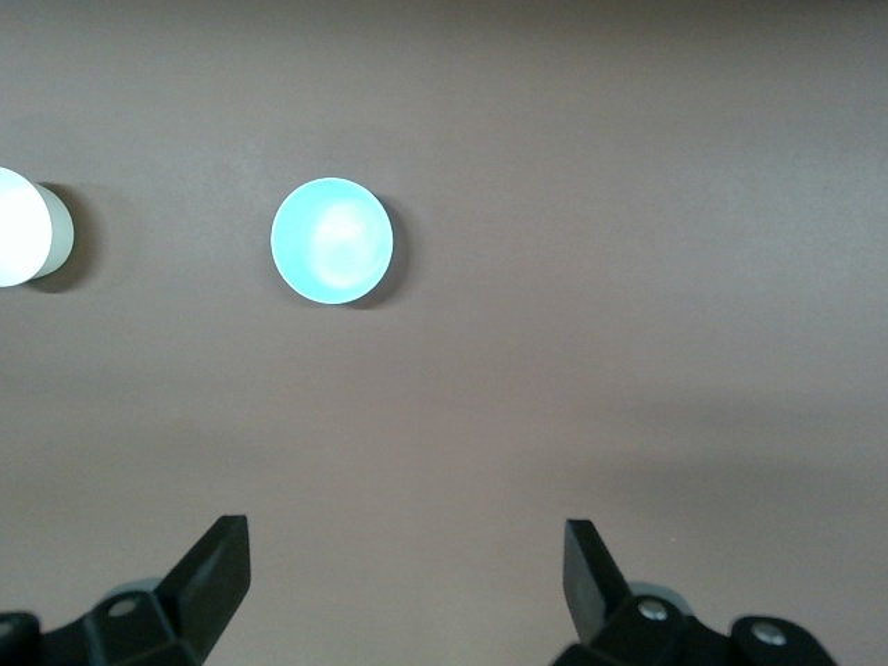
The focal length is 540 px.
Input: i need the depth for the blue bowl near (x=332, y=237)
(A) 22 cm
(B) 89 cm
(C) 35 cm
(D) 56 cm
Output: (D)
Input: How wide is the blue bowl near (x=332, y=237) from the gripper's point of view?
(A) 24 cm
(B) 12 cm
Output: (B)
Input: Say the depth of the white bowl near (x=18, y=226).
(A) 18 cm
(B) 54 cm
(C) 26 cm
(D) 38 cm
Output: (B)
